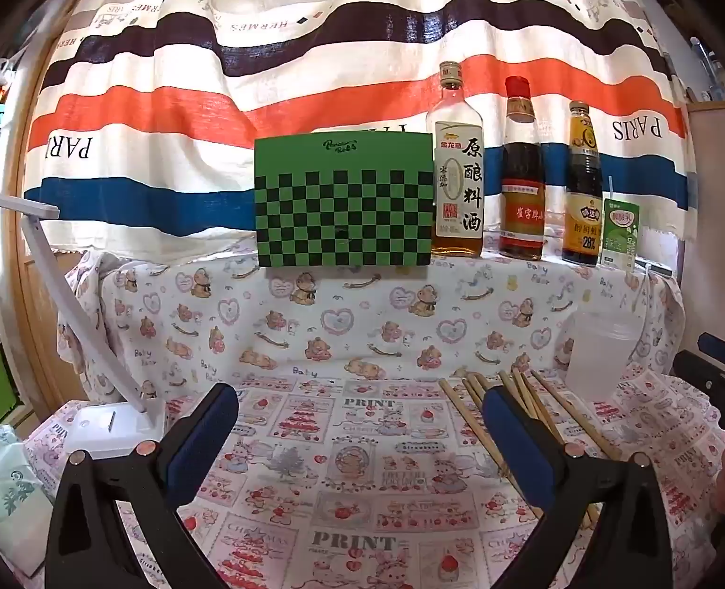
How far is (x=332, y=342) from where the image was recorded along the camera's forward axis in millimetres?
324

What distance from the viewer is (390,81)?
0.322 meters

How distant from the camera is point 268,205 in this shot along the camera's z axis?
262 millimetres

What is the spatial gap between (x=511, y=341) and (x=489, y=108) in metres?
0.306

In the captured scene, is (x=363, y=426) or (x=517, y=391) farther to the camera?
(x=517, y=391)

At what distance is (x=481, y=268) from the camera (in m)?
0.302

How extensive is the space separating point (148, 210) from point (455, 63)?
1.408 feet

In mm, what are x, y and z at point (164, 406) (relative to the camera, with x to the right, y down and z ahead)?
(-212, 119, 239)

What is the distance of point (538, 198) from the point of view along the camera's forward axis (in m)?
0.299

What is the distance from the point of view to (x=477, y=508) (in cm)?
15.4

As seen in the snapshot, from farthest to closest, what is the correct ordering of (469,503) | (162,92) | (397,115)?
(397,115)
(162,92)
(469,503)

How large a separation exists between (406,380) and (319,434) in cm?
13.4

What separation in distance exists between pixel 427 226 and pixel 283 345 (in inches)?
8.11

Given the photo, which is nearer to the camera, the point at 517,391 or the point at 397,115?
the point at 517,391

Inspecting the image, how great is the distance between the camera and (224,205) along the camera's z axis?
32.3 cm

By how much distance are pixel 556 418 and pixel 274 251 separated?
0.346 meters

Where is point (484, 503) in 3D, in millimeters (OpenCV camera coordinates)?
(90, 152, 157)

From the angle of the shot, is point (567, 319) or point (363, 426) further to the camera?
point (567, 319)

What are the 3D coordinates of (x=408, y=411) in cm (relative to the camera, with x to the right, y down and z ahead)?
(4.8, 12.0, 27.9)

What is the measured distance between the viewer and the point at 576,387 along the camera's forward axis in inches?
10.75

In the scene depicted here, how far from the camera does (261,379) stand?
0.333m

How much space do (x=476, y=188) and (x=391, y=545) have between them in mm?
349

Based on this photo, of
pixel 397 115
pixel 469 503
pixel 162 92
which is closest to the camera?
pixel 469 503
